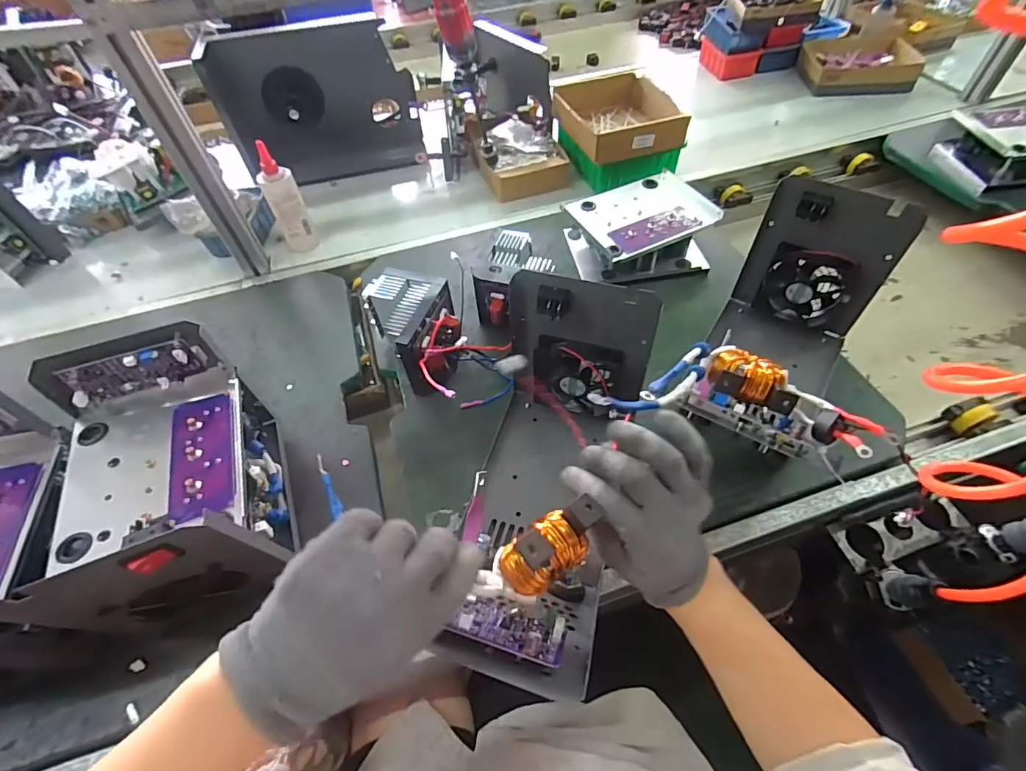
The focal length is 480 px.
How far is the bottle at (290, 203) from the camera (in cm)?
78.6
